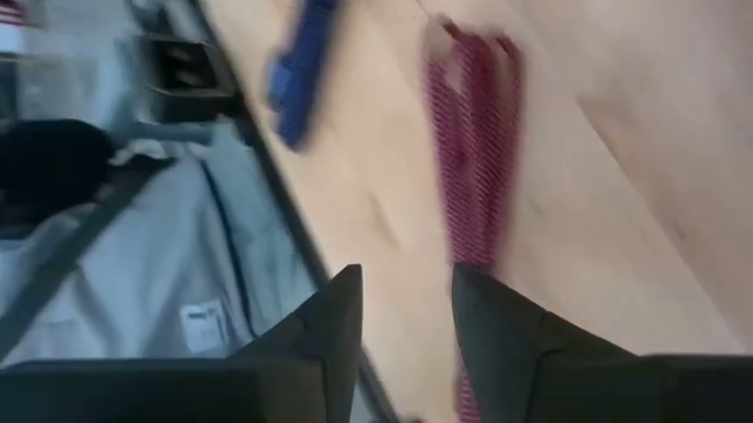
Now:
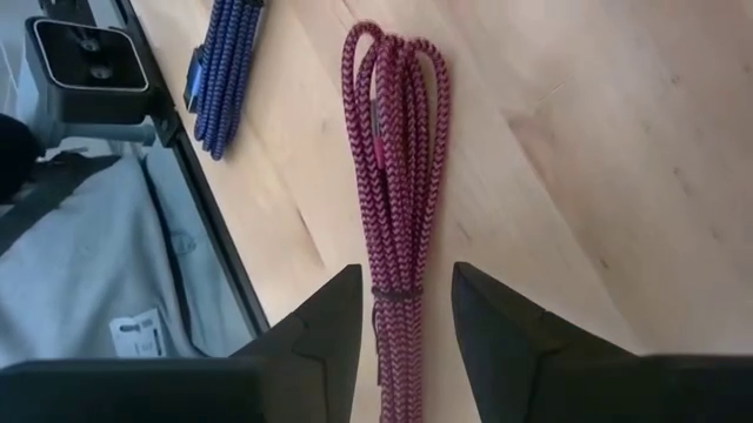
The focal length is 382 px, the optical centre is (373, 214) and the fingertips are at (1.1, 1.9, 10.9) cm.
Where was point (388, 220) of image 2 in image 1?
[466, 199]
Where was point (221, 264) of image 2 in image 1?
[295, 251]
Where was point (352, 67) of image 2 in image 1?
[437, 65]
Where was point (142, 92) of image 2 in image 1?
[224, 93]
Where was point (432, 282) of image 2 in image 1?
[506, 254]
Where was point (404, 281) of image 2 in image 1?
[480, 254]
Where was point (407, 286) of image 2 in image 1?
[483, 258]
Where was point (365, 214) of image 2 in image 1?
[444, 194]
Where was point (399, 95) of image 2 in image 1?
[475, 84]
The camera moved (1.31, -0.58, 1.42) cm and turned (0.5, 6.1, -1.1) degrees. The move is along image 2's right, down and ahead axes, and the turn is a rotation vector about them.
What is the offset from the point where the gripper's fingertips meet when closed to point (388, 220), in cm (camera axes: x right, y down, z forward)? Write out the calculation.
In image 1: (466, 199)
Lens distortion: small
Corrected for the turn = (466, 199) rotated by (-0.5, -6.1, 1.1) degrees = (424, 204)
Parallax in x = 424 - 388 = 36 px
Pixels from centre = 424 - 373 = 51 px
Depth = (focal length * move right - pixels from centre * move ahead) / parallax = (382 * 1.31 - 51 * 1.42) / 36 = (500.42 - 72.42) / 36 = 428 / 36 = 11.9 cm
Right of the camera = (x - centre x) * depth / focal length = (388 - 373) * 11.9 / 382 = 0.5 cm
Down from the camera = (y - centre y) * depth / focal length = (220 - 214) * 11.9 / 382 = 0.2 cm
Offset = (right, down, depth) - fingertips = (0.5, 0.2, 11.9) - (1.1, 1.9, 10.9) = (-0.6, -1.7, 1.0) cm
Between the fingers? no
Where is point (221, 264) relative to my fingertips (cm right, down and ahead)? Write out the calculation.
In image 1: (295, 251)
Lens distortion: small
Corrected for the turn = (295, 251) rotated by (-0.5, -6.1, 1.1) degrees = (251, 254)
Parallax in x = 251 - 221 = 30 px
Pixels from centre = 251 - 373 = -122 px
Depth = (focal length * move right - pixels from centre * move ahead) / parallax = (382 * 1.31 - (-122) * 1.42) / 30 = (500.42 - (-173.24)) / 30 = 673.66 / 30 = 22.5 cm
Right of the camera = (x - centre x) * depth / focal length = (221 - 373) * 22.5 / 382 = -9.0 cm
Down from the camera = (y - centre y) * depth / focal length = (264 - 214) * 22.5 / 382 = 2.9 cm
Offset = (right, down, depth) - fingertips = (-9.0, 2.9, 22.5) - (1.1, 1.9, 10.9) = (-10.1, 1.0, 11.6) cm
Between the fingers? no
